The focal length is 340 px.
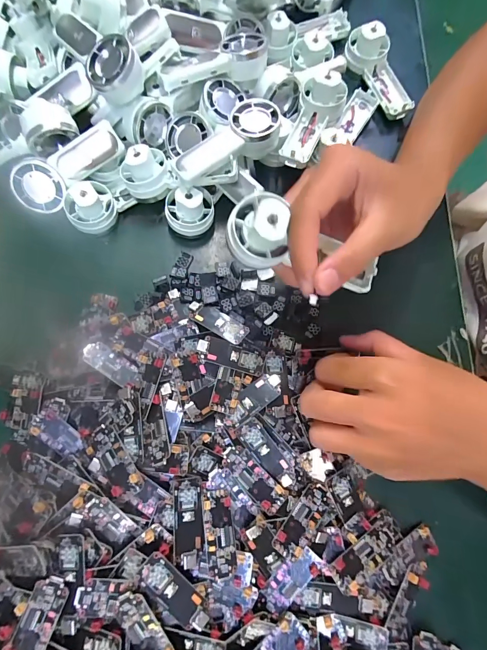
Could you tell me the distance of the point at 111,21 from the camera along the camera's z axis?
281 mm

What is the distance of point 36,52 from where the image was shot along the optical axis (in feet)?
0.995

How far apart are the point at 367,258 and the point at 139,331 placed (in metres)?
0.167

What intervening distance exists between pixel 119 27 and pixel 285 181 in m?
0.181

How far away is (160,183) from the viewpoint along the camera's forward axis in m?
0.272

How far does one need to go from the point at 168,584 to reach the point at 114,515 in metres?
0.052

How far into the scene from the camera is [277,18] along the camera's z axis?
315 millimetres

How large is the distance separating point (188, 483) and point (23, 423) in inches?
5.17

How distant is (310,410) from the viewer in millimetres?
215

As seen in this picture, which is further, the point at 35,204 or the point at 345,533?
the point at 35,204

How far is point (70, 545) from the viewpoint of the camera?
0.196m

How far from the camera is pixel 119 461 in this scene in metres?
0.220

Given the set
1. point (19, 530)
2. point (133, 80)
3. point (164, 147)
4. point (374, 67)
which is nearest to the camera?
point (19, 530)

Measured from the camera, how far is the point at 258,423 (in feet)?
0.781

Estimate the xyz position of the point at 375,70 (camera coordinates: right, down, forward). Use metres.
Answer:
(0.126, -0.241, 0.336)

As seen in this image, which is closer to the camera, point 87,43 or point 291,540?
point 291,540

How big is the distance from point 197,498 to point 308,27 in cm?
43.4

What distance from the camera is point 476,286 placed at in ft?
1.007

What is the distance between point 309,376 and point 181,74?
259mm

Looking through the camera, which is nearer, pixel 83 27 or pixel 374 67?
pixel 83 27

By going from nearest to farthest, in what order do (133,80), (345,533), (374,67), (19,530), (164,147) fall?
(19,530), (345,533), (133,80), (164,147), (374,67)

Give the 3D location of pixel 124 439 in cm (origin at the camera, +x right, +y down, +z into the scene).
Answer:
(-8.2, 7.9, 22.6)

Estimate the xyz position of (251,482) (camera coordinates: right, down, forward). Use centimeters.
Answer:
(0.5, 11.0, 22.9)
